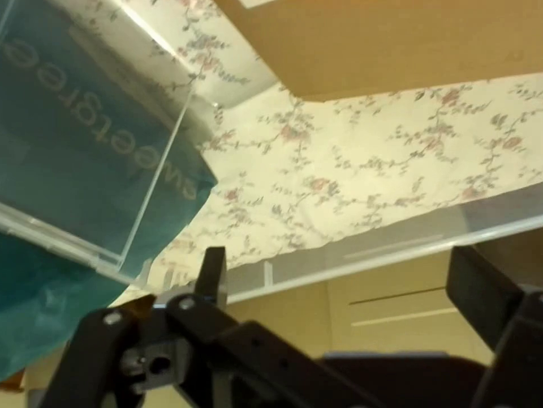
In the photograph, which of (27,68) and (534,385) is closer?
(534,385)

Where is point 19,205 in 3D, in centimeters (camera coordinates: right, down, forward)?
(-21.0, 0.2, 34.2)

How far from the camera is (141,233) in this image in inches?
17.75

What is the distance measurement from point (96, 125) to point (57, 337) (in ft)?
0.74

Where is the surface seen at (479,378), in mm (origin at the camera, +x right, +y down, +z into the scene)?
(44, 37, 88)

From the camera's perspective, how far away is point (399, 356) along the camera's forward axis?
0.307 ft

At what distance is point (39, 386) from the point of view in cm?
179.1

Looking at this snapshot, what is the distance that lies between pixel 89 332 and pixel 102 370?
1.6cm

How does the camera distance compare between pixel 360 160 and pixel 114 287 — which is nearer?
pixel 114 287

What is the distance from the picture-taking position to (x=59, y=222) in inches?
14.44

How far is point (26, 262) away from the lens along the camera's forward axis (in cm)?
37.6

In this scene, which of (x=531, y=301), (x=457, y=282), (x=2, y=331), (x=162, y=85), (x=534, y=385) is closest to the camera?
(x=534, y=385)

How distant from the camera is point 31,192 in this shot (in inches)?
14.08

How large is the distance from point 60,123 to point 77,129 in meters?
0.02

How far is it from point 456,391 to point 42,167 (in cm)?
39.4

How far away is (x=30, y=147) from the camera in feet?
1.24

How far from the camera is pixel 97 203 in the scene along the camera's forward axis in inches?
16.38

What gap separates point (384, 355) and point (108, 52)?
1.558 ft

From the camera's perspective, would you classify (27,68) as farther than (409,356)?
Yes

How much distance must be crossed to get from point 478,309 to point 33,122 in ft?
1.32

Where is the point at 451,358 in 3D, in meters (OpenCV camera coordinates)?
(0.041, 0.035, 0.096)

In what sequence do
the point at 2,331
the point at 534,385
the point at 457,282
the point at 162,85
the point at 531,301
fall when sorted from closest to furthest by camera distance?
1. the point at 534,385
2. the point at 531,301
3. the point at 457,282
4. the point at 2,331
5. the point at 162,85

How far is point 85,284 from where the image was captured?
414 millimetres
